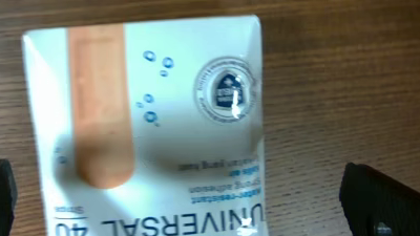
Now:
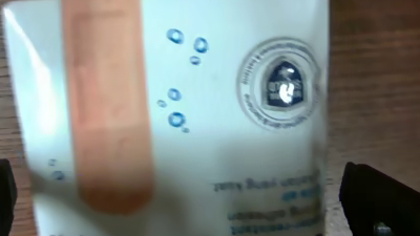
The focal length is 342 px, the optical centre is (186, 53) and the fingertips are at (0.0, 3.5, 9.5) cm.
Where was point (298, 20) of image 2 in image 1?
[238, 44]
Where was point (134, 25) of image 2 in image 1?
[120, 48]
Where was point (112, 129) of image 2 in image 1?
[103, 123]
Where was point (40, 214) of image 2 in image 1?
[46, 191]
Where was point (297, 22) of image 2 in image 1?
[237, 46]
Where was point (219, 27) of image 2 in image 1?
[181, 49]
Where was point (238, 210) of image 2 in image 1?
[197, 184]
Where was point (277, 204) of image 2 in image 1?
[225, 179]
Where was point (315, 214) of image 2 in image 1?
[254, 187]
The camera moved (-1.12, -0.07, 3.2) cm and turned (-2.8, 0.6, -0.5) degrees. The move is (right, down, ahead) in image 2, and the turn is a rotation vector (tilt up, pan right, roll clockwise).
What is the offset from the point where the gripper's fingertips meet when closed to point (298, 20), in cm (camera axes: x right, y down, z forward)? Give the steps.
In image 1: (238, 44)
Lens distortion: small
With the camera's turn undone = (238, 44) rotated by (2.8, -0.6, 0.5) degrees = (235, 28)
Parallax in x = 235 - 298 = -63 px
Pixels from centre = 235 - 186 = 49 px
Depth = (focal length * move right - pixels from centre * move ahead) / parallax = (342 * (-1.12) - 49 * 3.2) / (-63) = (-383.04 - 156.8) / (-63) = -539.84 / (-63) = 8.6 cm
Right of the camera = (x - centre x) * depth / focal length = (298 - 186) * 8.6 / 342 = 2.8 cm
Down from the camera = (y - centre y) * depth / focal length = (20 - 53) * 8.6 / 342 = -0.8 cm
Offset = (right, down, depth) - fingertips = (2.8, -0.8, 8.6) - (0.0, 3.5, 9.5) = (2.8, -4.3, -0.9) cm
If I closed now, would that point be between the fingertips? no
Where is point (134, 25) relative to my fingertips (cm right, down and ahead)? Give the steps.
In image 1: (120, 48)
Lens distortion: small
With the camera's turn undone = (120, 48) rotated by (2.8, -0.6, 0.5) degrees = (116, 31)
Parallax in x = 116 - 134 = -18 px
Pixels from centre = 116 - 186 = -70 px
Depth = (focal length * move right - pixels from centre * move ahead) / parallax = (342 * (-1.12) - (-70) * 3.2) / (-18) = (-383.04 - (-224)) / (-18) = -159.04 / (-18) = 8.8 cm
Right of the camera = (x - centre x) * depth / focal length = (134 - 186) * 8.8 / 342 = -1.3 cm
Down from the camera = (y - centre y) * depth / focal length = (25 - 53) * 8.8 / 342 = -0.7 cm
Offset = (right, down, depth) - fingertips = (-1.3, -0.7, 8.8) - (0.0, 3.5, 9.5) = (-1.3, -4.2, -0.7) cm
If I closed now, would that point be between the fingertips? no
